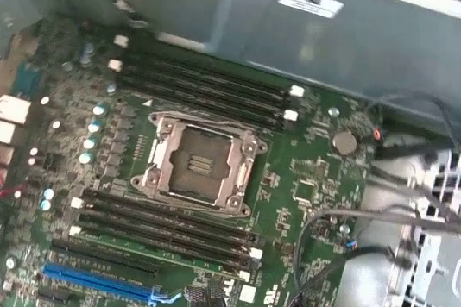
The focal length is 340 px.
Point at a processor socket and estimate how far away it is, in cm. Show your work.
Pixel: (200, 163)
Endpoints: (151, 150), (248, 175)
Size in the image = √((248 - 151)² + (175 - 150)²) = 100 px
True size ≈ 8.4 cm
Distance = focal length × true size / size in the image = 340 × 8.4 / 100 = 28.6 cm
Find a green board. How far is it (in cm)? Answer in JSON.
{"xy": [302, 176], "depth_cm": 29.4}
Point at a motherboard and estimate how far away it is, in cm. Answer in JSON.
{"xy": [175, 166], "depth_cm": 28.7}
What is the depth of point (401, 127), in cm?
31.3
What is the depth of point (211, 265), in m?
0.28
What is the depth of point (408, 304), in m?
0.29
